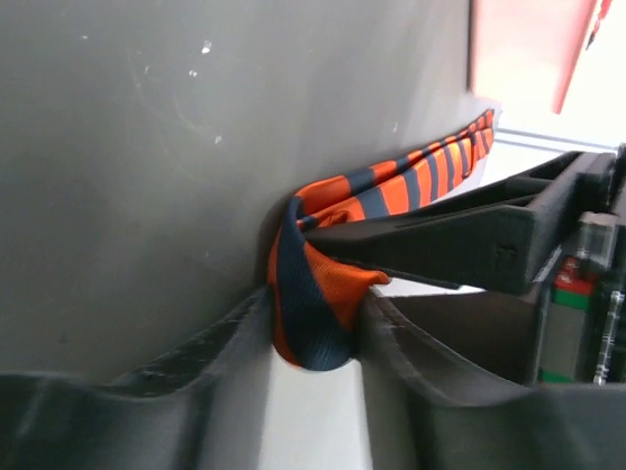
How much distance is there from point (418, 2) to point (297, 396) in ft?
0.67

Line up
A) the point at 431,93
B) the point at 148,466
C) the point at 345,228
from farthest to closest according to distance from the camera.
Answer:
the point at 431,93
the point at 345,228
the point at 148,466

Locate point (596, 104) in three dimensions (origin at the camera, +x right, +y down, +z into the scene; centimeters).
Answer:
(46.0, -21.3, 69.4)

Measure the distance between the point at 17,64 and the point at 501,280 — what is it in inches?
4.32

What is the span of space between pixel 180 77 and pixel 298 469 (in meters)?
0.22

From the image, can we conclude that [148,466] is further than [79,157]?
No

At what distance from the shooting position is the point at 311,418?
0.24 m

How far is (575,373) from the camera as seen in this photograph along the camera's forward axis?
10.8cm

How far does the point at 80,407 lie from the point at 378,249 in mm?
103

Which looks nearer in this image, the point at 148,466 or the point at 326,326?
the point at 148,466

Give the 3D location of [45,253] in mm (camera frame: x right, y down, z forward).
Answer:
(-46, 3, 77)

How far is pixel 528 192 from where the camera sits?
0.513 ft

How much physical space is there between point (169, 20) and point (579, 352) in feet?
0.39

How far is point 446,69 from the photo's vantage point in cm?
31.1

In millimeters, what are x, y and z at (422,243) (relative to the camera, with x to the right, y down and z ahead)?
(31, 2, 123)

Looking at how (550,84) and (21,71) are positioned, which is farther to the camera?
(550,84)

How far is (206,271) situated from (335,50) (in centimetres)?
9.0

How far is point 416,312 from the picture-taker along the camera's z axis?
6.17 inches

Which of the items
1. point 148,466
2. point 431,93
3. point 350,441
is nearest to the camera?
point 148,466

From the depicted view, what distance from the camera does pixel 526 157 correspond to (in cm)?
81.2

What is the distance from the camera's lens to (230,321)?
0.346ft

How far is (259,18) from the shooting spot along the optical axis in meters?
0.11

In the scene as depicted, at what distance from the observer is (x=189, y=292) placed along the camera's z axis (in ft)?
0.38
